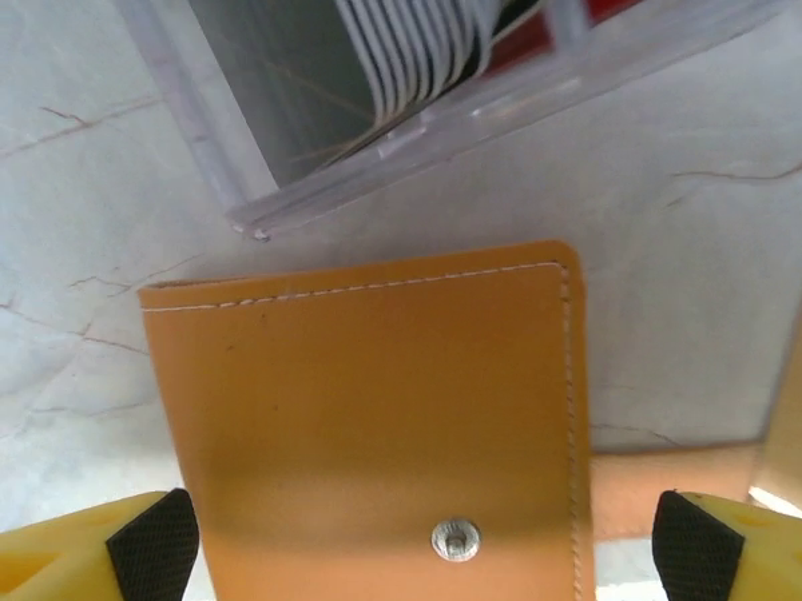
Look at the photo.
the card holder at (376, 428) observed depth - 9.1 centimetres
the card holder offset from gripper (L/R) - Left by 0.8 centimetres
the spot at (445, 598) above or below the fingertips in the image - Below
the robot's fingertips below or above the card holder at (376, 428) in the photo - Below
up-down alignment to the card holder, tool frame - Up by 1.6 centimetres
